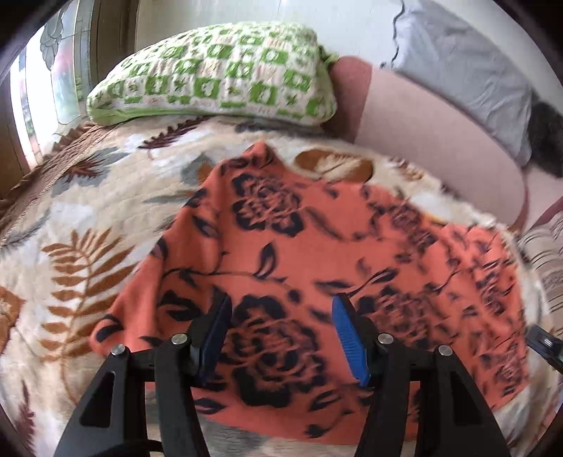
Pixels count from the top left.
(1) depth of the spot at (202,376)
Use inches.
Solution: 2.6 inches
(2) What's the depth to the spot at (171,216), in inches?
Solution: 7.9 inches
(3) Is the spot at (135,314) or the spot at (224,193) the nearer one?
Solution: the spot at (135,314)
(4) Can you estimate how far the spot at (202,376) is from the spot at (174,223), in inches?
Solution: 4.5 inches
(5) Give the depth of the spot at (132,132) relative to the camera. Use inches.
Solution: 11.8 inches
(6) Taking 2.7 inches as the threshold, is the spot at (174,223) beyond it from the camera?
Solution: yes
